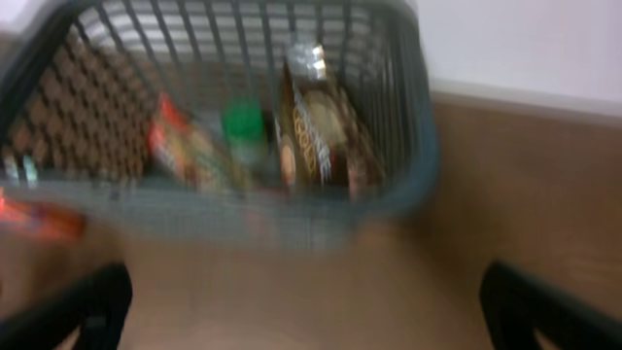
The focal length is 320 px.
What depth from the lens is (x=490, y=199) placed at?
536mm

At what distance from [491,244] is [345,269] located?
238mm

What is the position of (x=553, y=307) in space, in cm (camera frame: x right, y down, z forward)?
(5.3, 2.9, 6.8)

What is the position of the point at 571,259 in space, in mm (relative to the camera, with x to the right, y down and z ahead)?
(411, 133, 487)

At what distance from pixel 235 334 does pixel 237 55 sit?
1.332ft

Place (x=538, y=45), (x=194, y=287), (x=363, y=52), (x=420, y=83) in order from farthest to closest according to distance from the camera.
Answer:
(x=538, y=45)
(x=194, y=287)
(x=363, y=52)
(x=420, y=83)

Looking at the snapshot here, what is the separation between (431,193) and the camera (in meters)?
0.542

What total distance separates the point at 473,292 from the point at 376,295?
145mm

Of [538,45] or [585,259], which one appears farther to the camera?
[538,45]

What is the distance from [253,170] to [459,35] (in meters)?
0.441

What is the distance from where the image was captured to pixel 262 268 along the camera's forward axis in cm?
48.8

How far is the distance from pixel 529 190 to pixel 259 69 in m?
0.501

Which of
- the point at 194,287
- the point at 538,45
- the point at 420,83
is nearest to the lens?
the point at 420,83

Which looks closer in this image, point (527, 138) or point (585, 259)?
point (585, 259)

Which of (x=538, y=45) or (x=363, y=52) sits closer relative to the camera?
(x=363, y=52)

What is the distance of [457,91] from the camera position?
2.134 ft

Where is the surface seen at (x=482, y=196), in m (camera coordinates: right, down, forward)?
(0.300, 0.040, 0.539)

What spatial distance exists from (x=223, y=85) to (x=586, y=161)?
66.1cm

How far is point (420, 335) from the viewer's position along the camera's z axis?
1.449 feet

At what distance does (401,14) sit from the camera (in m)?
0.341

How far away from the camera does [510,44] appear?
561 millimetres

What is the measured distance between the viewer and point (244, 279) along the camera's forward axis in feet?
1.579

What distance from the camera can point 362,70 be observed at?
1.462ft
